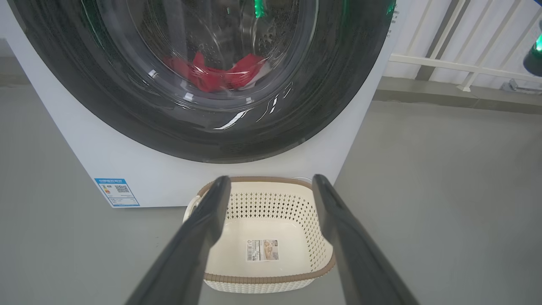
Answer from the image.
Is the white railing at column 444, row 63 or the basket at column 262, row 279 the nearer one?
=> the basket
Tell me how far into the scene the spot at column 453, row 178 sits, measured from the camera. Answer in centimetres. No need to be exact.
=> approx. 74 centimetres
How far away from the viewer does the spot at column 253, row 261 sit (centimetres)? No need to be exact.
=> approx. 47 centimetres
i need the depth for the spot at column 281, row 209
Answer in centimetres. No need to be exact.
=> approx. 54 centimetres
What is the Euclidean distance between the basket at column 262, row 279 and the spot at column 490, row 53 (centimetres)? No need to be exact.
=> approx. 176 centimetres
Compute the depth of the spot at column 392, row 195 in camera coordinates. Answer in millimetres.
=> approx. 661 millimetres
